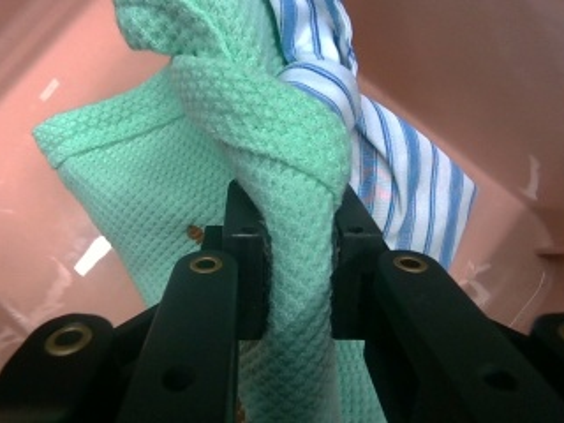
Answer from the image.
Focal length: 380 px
Is the distance from the camera to the surface at (25, 163) smaller than the distance from the camera to the mint-green waffle-weave cloth @ (274, 159)? (yes/no) No.
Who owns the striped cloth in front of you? I can't tell who owns it from what I see.
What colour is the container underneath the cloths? Pinkish-orange.
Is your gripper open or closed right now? Closed on some fabric.
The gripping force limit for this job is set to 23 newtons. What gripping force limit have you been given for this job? My gripping force limit is 23 newtons.
Please compute the straight-line distance between the mint-green waffle-weave cloth @ (274, 159) and the surface at (126, 127). Measure in cm. Round it. Write numbers in words. Eight centimetres.
what is the distance from camera to the surface at (126, 127) minus the distance to the surface at (402, 304)
Measure in cm. Round it. Write numbers in words. Seven centimetres.
